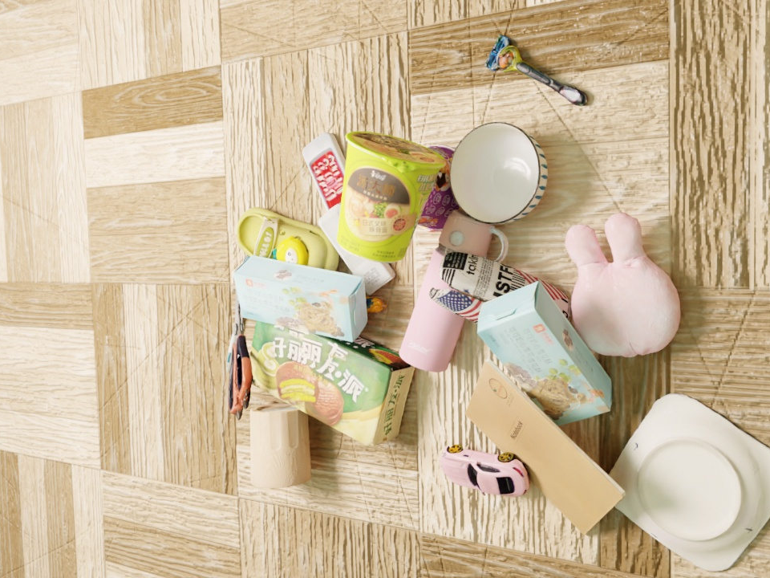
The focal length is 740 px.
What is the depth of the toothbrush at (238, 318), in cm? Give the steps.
Opposite edges: (244, 256), (232, 371)
Physical size across the view ~ 17.6 cm
Size in pixels = sqrt((244 - 232)**2 + (371 - 256)**2) = 116 px
Distance = focal length * physical size / size in pixels = 740 * 17.6 / 116 = 112.3 cm
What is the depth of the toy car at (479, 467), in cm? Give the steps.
Opposite edges: (440, 464), (529, 478)
Physical size across the view ~ 11.2 cm
Size in pixels = sqrt((529 - 440)**2 + (478 - 464)**2) = 90 px
Distance = focal length * physical size / size in pixels = 740 * 11.2 / 90 = 92.1 cm
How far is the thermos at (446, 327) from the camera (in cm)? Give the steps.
Opposite edges: (484, 223), (411, 366)
Physical size across the view ~ 19.8 cm
Size in pixels = sqrt((484 - 411)**2 + (366 - 223)**2) = 161 px
Distance = focal length * physical size / size in pixels = 740 * 19.8 / 161 = 91.0 cm
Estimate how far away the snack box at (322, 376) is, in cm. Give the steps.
Opposite edges: (249, 350), (409, 392)
Physical size across the view ~ 22.8 cm
Size in pixels = sqrt((409 - 249)**2 + (392 - 350)**2) = 165 px
Distance = focal length * physical size / size in pixels = 740 * 22.8 / 165 = 102.3 cm
